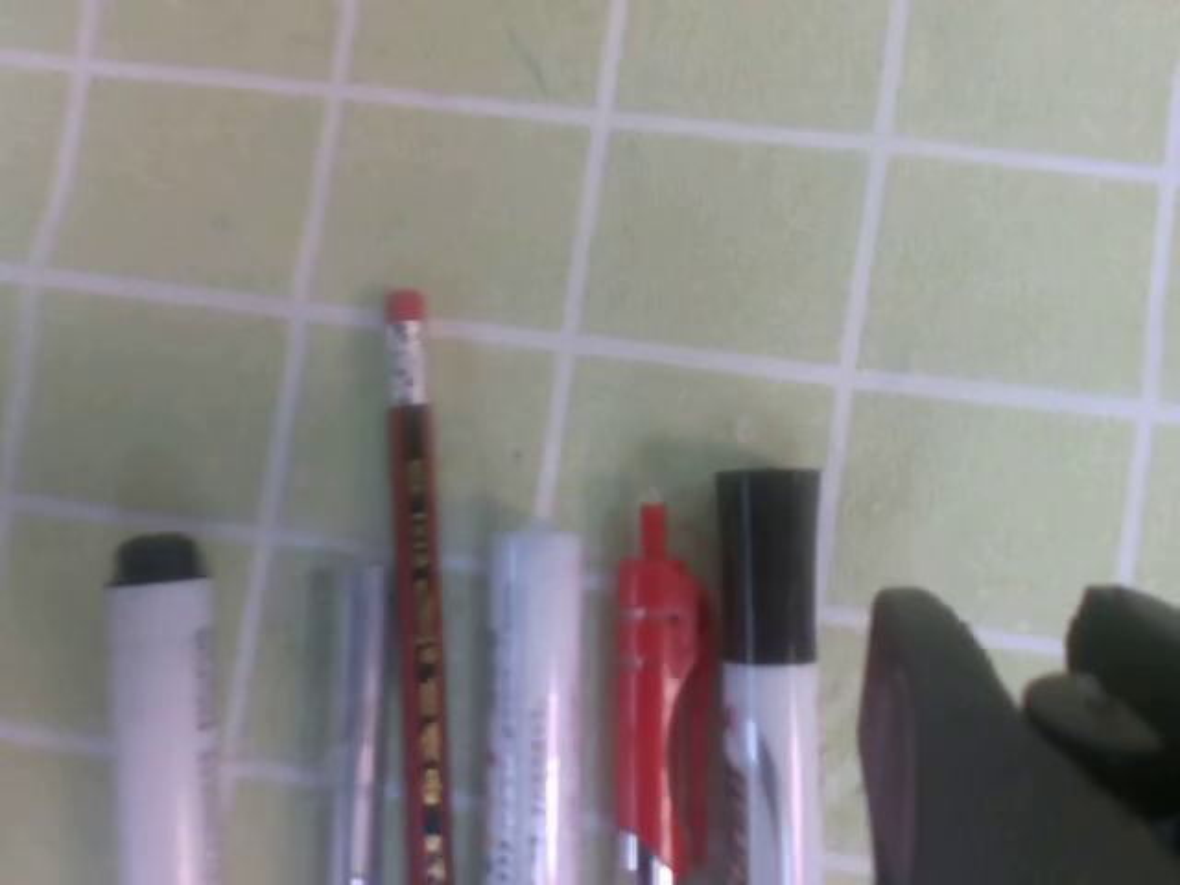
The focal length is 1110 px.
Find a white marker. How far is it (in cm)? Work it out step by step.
Location: (767, 506)
Edge pixels: (722, 677), (816, 677)
Apparent span = 816 - 722 = 94 px
Real span ≈ 1.5 cm
Depth = focal length · real span / apparent span = 1110 · 1.5 / 94 = 17.7 cm
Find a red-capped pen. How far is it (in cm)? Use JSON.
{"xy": [666, 609], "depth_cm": 18.0}
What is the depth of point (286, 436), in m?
0.198
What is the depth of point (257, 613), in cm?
19.6
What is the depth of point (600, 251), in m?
0.195
